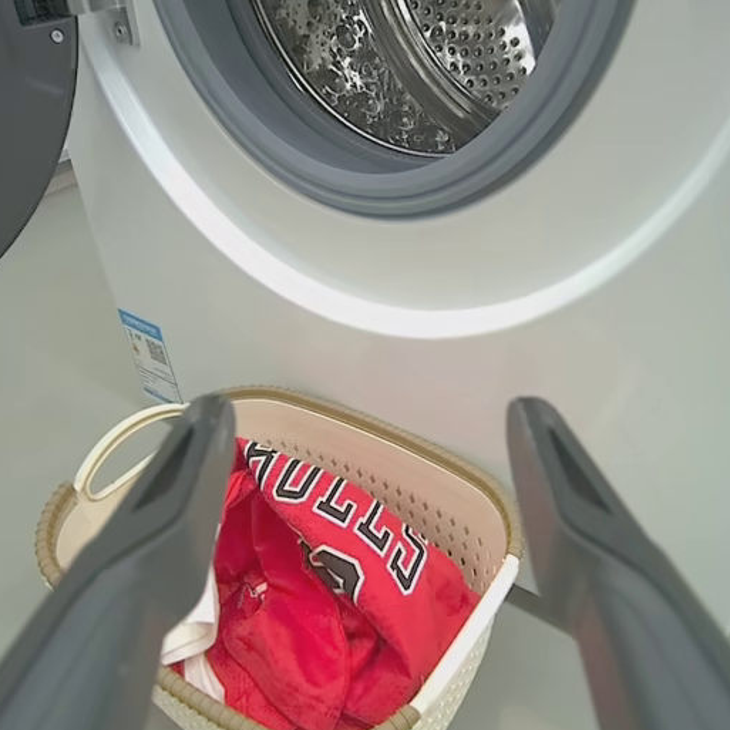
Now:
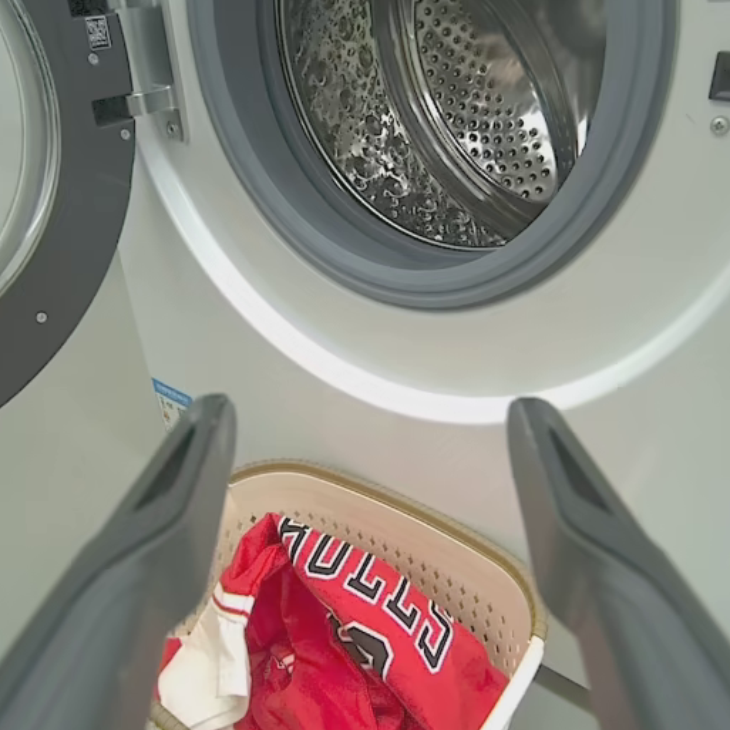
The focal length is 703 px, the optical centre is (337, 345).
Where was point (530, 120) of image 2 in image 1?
[512, 30]
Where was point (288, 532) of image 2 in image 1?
[255, 457]
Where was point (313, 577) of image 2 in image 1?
[282, 501]
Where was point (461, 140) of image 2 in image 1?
[440, 53]
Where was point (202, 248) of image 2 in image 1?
[160, 164]
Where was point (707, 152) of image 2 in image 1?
[690, 15]
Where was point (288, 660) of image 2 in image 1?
[260, 589]
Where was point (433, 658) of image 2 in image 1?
[405, 580]
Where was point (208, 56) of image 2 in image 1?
out of view
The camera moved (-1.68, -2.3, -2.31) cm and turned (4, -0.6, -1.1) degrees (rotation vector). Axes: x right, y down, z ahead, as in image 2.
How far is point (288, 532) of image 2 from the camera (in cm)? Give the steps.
Same point in image 1: (255, 457)
Lens distortion: small
Corrected for the turn = (255, 457) rotated by (-4, 0.6, 1.1) degrees = (259, 506)
Shift in x = 259 - 288 = -29 px
Pixels from centre = 259 - 337 = -78 px
Depth = (focal length * move right - pixels from centre * move ahead) / shift = (703 * (-1.68) - (-78) * (-2.31)) / (-29) = (-1181.04 - 180.18) / (-29) = -1361.22 / (-29) = 46.9 cm
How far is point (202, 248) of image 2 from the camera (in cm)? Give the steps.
Same point in image 1: (160, 164)
Lens distortion: small
Corrected for the turn = (160, 164) rotated by (-4, 0.6, 1.1) degrees = (173, 213)
Shift in y = 213 - 248 = -35 px
Pixels from centre = 213 - 345 = -132 px
Depth = (focal length * move down - pixels from centre * move ahead) / shift = (703 * (-2.3) - (-132) * (-2.31)) / (-35) = (-1616.9 - 304.92) / (-35) = -1921.82 / (-35) = 54.9 cm
